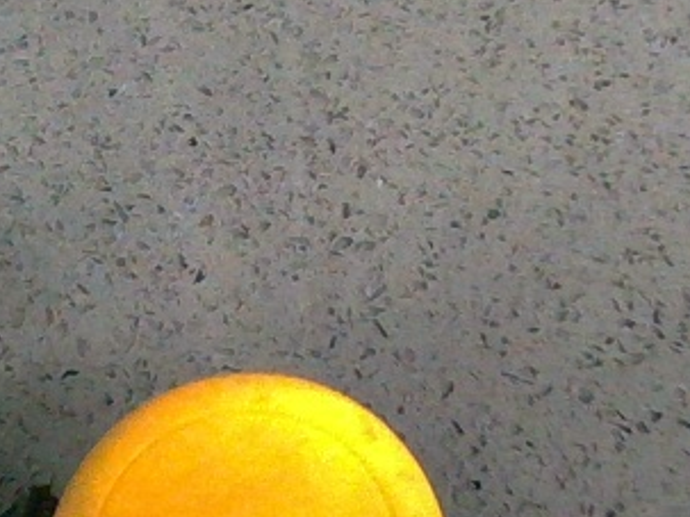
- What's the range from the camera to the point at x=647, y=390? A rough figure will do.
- Around 16cm.
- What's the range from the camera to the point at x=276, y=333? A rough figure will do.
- Around 17cm.
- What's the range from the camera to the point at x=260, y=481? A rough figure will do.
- Around 8cm.
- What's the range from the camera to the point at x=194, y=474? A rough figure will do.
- Around 8cm.
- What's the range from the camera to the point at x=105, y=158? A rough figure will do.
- Around 19cm.
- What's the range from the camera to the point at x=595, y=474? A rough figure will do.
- Around 15cm.
